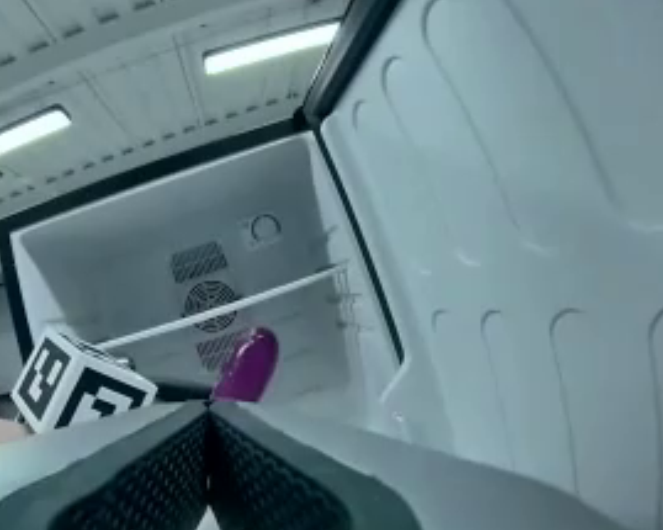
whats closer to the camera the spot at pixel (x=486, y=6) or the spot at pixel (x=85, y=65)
the spot at pixel (x=486, y=6)
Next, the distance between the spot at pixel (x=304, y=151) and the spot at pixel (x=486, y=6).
About 0.29 meters, straight-line.
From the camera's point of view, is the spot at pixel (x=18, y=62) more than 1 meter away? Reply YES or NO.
YES
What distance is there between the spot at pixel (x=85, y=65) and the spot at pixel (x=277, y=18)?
It's about 1.47 meters.
